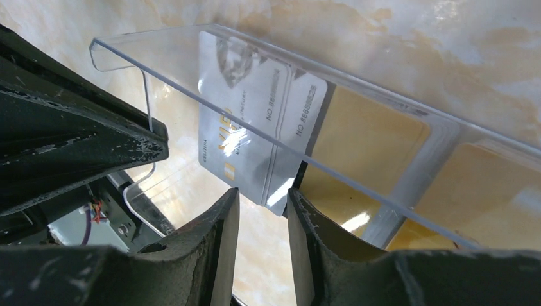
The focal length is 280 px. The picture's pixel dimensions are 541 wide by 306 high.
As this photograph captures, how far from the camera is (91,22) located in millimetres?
206

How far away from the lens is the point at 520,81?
0.085m

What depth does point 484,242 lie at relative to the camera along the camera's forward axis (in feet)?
0.326

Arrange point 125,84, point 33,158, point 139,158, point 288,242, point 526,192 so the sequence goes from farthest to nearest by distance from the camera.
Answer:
point 125,84 → point 288,242 → point 139,158 → point 33,158 → point 526,192

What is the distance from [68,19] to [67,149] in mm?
163

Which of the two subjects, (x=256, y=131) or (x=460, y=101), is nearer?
(x=460, y=101)

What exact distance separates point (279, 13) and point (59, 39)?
0.779 ft

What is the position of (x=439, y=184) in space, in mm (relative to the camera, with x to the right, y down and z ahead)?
(62, 11, 100)

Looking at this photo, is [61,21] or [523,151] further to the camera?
[61,21]

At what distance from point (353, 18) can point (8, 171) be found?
15.4 centimetres

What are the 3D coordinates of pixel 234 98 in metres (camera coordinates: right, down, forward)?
(-0.018, -0.027, 0.139)

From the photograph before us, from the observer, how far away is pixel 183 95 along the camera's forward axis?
0.184 meters

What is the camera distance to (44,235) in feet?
1.011

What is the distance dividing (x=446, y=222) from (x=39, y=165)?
171 mm

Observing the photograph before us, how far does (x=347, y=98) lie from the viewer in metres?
0.108

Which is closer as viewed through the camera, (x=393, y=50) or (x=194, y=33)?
(x=393, y=50)

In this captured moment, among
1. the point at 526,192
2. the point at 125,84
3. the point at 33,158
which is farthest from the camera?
the point at 125,84

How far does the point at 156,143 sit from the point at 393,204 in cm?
11.6

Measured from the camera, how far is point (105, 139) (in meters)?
0.129

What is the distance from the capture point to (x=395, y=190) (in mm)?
111

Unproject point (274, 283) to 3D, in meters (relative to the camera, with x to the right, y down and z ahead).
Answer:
(0.004, 0.106, 0.224)

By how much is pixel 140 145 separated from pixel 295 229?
8.7 cm

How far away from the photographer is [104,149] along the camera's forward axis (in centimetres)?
13.2
